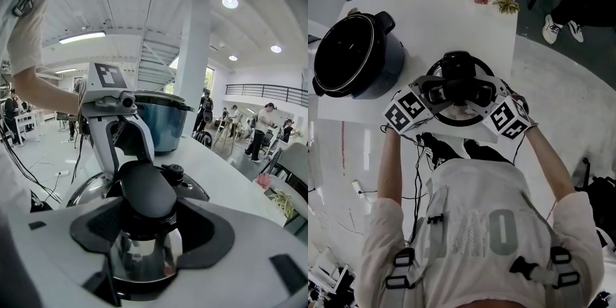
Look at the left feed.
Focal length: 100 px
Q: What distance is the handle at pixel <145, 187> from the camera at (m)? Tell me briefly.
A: Roughly 0.105 m.
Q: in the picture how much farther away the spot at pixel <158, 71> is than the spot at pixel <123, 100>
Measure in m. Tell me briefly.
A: That's about 0.942 m.
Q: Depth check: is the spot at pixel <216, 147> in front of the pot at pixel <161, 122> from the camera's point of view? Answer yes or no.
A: No
